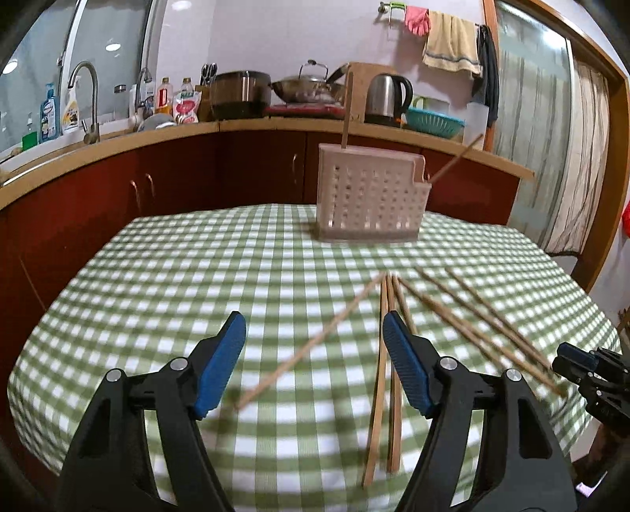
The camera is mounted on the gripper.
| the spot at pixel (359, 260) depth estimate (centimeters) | 34.3 |
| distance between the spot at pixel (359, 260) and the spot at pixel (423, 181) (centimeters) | 18.9 |
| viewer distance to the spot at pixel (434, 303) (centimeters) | 26.5 |
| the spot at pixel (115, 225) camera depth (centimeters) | 45.9 |
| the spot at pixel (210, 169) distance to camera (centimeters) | 80.5 |
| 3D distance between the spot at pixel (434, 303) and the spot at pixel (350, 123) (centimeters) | 59.4 |
